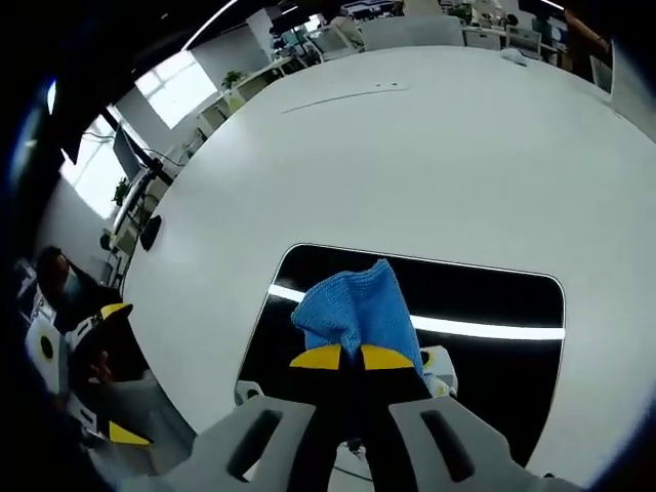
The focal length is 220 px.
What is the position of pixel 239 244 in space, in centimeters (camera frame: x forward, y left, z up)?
(22.8, 11.5, 0.7)

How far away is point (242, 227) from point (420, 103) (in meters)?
0.315

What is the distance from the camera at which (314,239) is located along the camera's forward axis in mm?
192

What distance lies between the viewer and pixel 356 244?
175 millimetres

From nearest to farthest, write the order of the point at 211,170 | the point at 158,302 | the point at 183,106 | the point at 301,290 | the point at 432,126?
1. the point at 301,290
2. the point at 432,126
3. the point at 158,302
4. the point at 211,170
5. the point at 183,106

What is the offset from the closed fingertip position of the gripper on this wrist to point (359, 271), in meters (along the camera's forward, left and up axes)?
(0.030, -0.003, 0.040)

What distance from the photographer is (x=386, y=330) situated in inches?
4.37

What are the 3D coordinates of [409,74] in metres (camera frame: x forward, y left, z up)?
(0.342, -0.154, 0.389)

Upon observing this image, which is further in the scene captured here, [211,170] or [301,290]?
[211,170]

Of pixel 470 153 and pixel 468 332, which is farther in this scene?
pixel 470 153

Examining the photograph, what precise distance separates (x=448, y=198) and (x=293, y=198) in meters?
0.160

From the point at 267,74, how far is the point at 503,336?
4.325 metres

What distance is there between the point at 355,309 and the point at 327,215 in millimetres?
110

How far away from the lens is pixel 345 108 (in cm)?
31.6

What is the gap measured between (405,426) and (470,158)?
23.0 cm

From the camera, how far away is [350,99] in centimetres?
33.4

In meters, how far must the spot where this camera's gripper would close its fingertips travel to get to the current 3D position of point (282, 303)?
0.071

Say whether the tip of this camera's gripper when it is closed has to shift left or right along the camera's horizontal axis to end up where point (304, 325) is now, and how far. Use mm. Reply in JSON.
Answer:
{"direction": "left", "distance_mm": 31}

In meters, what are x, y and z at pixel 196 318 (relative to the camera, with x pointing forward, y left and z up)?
(0.200, 0.165, -0.078)

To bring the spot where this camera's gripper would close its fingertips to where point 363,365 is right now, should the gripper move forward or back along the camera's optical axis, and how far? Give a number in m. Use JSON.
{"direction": "back", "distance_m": 0.040}

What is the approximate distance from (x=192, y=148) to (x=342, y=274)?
4.708 metres

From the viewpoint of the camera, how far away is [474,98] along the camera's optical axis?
0.233 m

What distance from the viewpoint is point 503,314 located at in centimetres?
10.5

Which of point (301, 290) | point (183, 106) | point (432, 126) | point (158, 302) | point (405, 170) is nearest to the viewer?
point (301, 290)

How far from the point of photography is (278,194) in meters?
0.247

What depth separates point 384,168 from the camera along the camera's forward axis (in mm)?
208

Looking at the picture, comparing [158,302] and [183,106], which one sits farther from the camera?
[183,106]
